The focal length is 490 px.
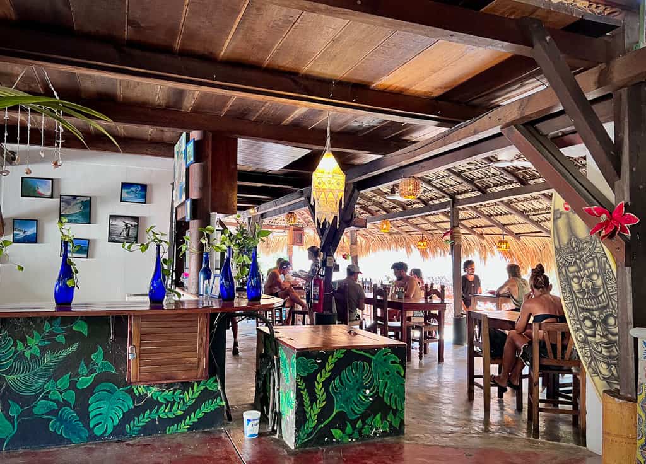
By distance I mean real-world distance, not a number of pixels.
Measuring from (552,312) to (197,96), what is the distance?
3556 millimetres

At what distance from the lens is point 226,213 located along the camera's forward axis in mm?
4609

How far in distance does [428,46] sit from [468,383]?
320cm

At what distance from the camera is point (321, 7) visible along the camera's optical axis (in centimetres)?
217

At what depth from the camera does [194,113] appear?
14.6 ft

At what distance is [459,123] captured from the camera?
400 cm

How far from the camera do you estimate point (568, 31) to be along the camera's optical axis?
284 centimetres

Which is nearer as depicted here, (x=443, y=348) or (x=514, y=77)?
(x=514, y=77)

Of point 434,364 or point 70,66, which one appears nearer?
point 70,66

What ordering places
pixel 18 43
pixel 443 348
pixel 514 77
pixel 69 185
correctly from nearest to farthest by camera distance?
pixel 18 43 → pixel 514 77 → pixel 69 185 → pixel 443 348

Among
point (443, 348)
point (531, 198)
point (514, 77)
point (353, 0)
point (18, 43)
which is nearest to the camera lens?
point (353, 0)

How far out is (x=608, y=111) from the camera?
284 cm

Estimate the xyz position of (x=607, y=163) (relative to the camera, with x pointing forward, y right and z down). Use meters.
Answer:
(2.46, 1.44, -0.34)

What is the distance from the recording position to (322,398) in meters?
3.27

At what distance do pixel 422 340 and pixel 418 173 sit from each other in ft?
8.61

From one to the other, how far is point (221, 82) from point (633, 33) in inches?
97.3

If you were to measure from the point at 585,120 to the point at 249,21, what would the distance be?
1.85 m

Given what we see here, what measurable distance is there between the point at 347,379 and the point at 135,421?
1.51 meters

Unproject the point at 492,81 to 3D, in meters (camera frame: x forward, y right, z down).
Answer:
(3.44, 1.19, -1.06)

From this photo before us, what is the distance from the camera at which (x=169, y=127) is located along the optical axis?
437cm

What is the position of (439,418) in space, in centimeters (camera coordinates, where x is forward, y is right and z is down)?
(406, 97, 155)

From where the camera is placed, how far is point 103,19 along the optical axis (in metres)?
2.68
